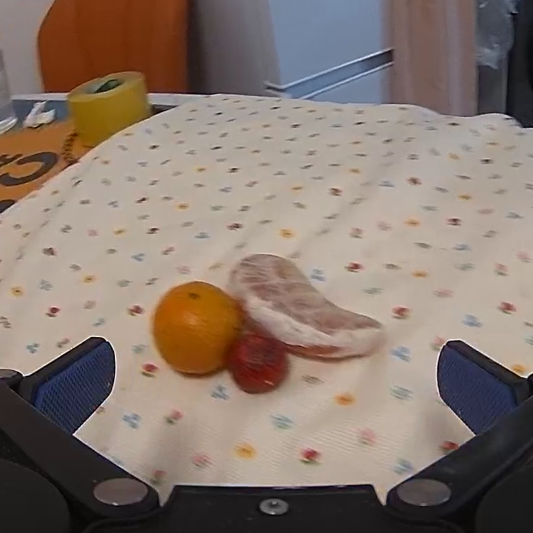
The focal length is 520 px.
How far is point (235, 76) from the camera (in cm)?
102.0
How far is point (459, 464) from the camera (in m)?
0.062
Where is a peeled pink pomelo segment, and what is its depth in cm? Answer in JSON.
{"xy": [268, 286], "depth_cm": 24.6}
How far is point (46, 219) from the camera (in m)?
0.336
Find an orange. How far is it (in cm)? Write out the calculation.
Position in the image: (195, 323)
Opposite edges: (175, 369), (212, 285)
Apparent span = √((212 - 175)² + (369 - 285)²) = 92 px
True span ≈ 4.1 cm
Distance from the camera = focal length · true span / apparent span = 520 · 4.1 / 92 = 23.2 cm
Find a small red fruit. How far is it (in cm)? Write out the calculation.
Position in the image: (257, 357)
Opposite edges: (227, 363), (288, 363)
Apparent span = 288 - 227 = 61 px
True span ≈ 2.6 cm
Distance from the camera = focal length · true span / apparent span = 520 · 2.6 / 61 = 22.2 cm
